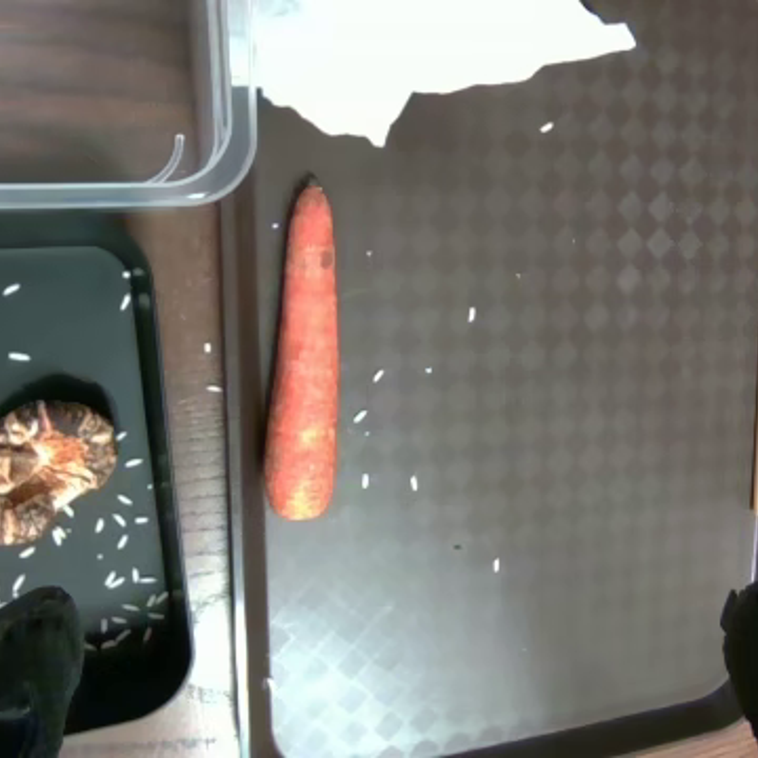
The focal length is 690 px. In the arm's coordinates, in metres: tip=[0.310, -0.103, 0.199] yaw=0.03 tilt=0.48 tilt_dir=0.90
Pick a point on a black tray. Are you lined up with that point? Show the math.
Black tray: pixel (476, 617)
Spot straight below the gripper: (252, 414)
Error right in the image ≈ 0.107 m
Error up in the image ≈ -0.105 m
Image right, in the arm's axes = (cos(yaw), sin(yaw)) = (cos(0.03), sin(0.03)) = (1.000, 0.030)
Image up, in the arm's axes = (-sin(yaw), cos(yaw)) = (-0.030, 1.000)
Move = error right * image right + error up * image up = 0.107 * (1.000, 0.030) + (-0.105) * (-0.030, 1.000) = (0.110, -0.102) m
Target = tip + move = (0.310, -0.103) + (0.110, -0.102) = (0.420, -0.205) m
Length of the move = sqrt(0.110^2 + (-0.102)^2) = 0.150 m
Lined up (within 0.02 m)? 0.150 >= 0.02, so no
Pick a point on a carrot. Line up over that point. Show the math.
Carrot: pixel (304, 407)
Spot straight below the gripper: (252, 414)
Error right in the image ≈ 0.018 m
Error up in the image ≈ 0.004 m
Image right, in the arm's axes = (cos(yaw), sin(yaw)) = (cos(0.03), sin(0.03)) = (1.000, 0.030)
Image up, in the arm's axes = (-sin(yaw), cos(yaw)) = (-0.030, 1.000)
Move = error right * image right + error up * image up = 0.018 * (1.000, 0.030) + 0.004 * (-0.030, 1.000) = (0.018, 0.005) m
Target = tip + move = (0.310, -0.103) + (0.018, 0.005) = (0.328, -0.098) m
Length of the move = sqrt(0.018^2 + 0.005^2) = 0.019 m
Lined up before moving (within 0.02 m)? 0.019 < 0.02, so yes
